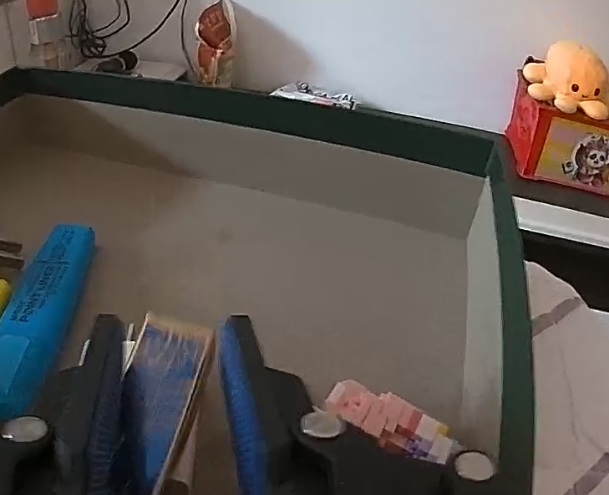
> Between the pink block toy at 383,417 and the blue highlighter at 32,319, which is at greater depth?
the blue highlighter
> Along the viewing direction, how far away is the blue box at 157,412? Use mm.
approximately 103 millimeters
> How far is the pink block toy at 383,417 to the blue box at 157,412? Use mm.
approximately 69 millimeters
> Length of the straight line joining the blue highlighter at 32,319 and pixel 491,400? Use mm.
approximately 157 millimeters
